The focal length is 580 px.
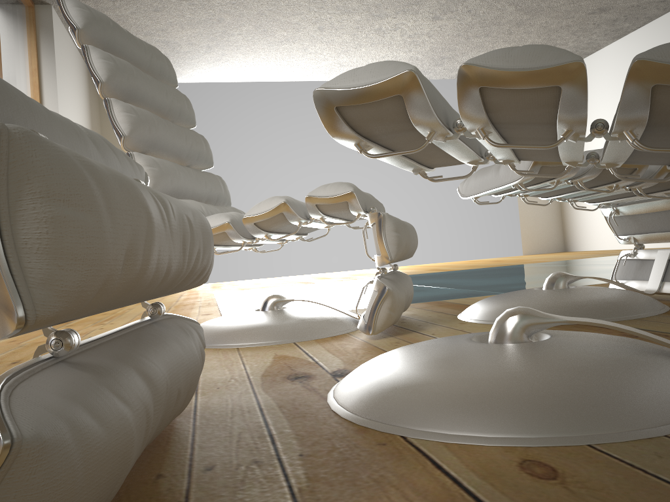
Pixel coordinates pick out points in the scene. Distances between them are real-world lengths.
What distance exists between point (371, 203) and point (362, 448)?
1054 mm

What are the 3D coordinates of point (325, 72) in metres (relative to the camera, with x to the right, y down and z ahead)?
(-0.12, -1.97, 7.10)

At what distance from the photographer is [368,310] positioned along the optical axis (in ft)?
4.55

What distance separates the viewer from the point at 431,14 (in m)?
5.58

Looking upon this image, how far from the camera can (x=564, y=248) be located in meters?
8.04

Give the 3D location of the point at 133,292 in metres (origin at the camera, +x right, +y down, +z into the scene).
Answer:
(-0.16, 0.05, 0.47)

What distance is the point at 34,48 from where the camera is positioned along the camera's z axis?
468 centimetres

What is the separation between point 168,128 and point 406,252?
0.80 meters

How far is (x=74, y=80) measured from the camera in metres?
5.45

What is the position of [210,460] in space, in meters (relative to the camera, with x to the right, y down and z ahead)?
(-0.13, 0.24, 0.62)

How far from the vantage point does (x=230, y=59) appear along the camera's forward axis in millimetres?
6351

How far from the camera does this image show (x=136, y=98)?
5.51 feet

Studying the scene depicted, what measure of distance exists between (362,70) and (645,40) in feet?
22.7

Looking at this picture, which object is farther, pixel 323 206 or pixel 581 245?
pixel 581 245

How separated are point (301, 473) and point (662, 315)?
1163 mm

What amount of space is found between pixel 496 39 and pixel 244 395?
249 inches

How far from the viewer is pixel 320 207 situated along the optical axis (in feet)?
4.65

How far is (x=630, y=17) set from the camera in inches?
240

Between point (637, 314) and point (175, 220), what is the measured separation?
3.96 ft

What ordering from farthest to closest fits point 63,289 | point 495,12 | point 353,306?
point 495,12 > point 353,306 > point 63,289

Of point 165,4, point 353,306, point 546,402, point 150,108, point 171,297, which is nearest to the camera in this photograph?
point 546,402

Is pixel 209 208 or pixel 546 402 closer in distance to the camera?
pixel 546 402

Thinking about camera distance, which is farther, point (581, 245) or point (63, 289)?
point (581, 245)
